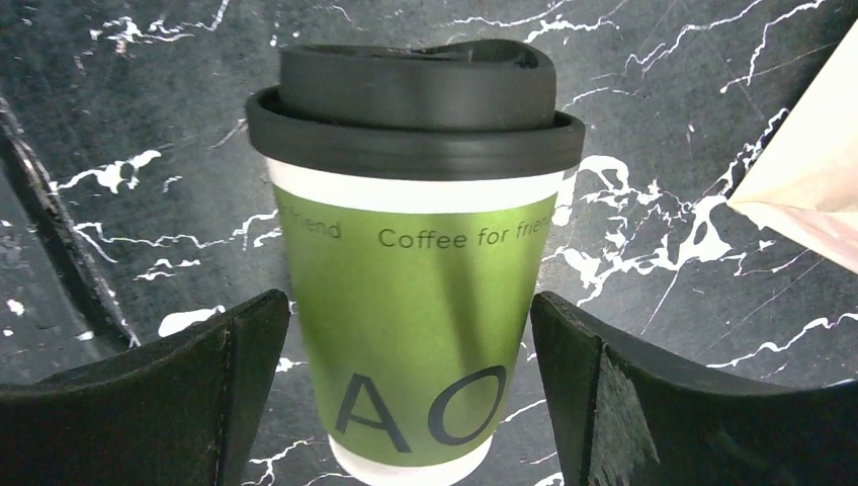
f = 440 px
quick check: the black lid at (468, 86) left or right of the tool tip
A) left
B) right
B
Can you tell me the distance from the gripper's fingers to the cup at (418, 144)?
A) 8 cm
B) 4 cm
A
